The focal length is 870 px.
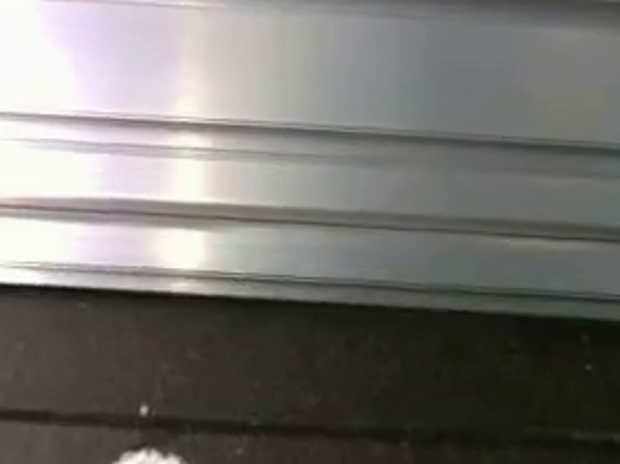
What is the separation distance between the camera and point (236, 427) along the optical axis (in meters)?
0.055

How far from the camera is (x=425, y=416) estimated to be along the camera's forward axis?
0.178 feet

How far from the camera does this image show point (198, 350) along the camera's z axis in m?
0.055

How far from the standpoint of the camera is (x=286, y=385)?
0.180 ft

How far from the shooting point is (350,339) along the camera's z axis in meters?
0.055

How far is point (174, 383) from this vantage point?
0.182 ft

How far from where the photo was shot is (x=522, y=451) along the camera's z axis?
0.053m

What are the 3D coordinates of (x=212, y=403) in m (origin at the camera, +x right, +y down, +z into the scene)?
(-0.006, 0.011, 0.055)

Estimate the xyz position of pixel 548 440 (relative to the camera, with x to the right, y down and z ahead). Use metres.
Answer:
(0.015, 0.013, 0.053)

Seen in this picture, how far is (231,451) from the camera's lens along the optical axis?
5.6 cm

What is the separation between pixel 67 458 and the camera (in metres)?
0.057
